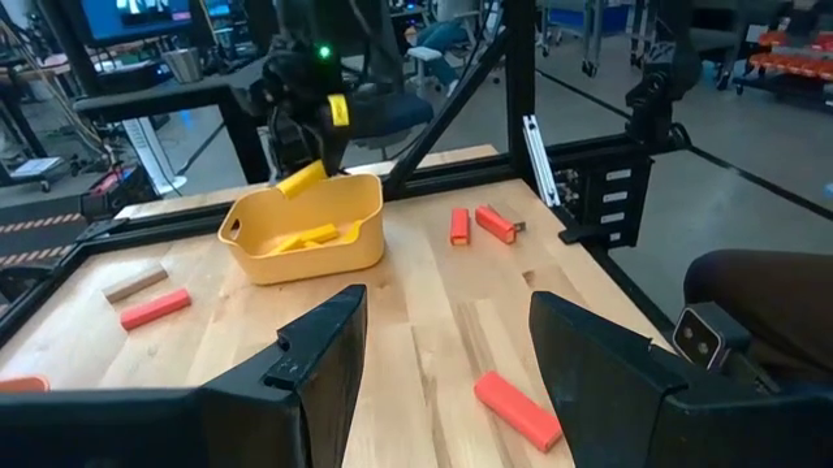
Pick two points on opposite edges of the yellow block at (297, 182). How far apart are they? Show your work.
Physical size ~ 5.2 cm
Edge pixels: (283, 191), (323, 167)
Apparent size = sqrt((323 - 283)**2 + (191 - 167)**2) = 47 px
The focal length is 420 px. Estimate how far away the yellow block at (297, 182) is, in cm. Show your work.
Distance = focal length * physical size / apparent size = 420 * 5.2 / 47 = 46.5 cm
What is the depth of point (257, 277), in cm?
53.0
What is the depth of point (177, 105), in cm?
111.1
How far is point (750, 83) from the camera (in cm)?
317.7
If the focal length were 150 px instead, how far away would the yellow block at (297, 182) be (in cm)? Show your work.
Distance = focal length * physical size / apparent size = 150 * 5.2 / 47 = 16.6 cm
